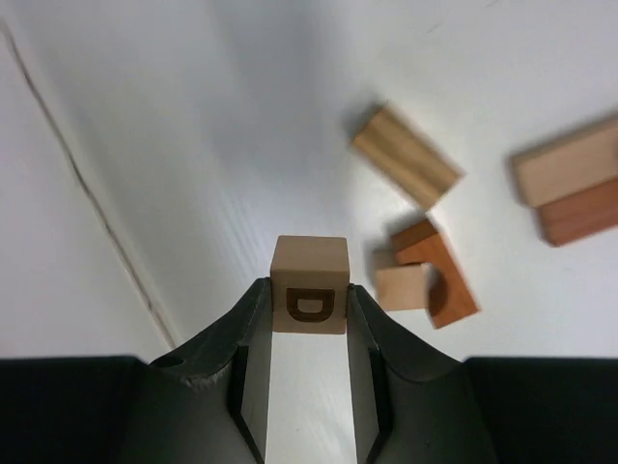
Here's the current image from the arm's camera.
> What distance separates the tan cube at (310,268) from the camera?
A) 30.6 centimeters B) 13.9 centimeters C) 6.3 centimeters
B
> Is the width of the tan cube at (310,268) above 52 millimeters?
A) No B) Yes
A
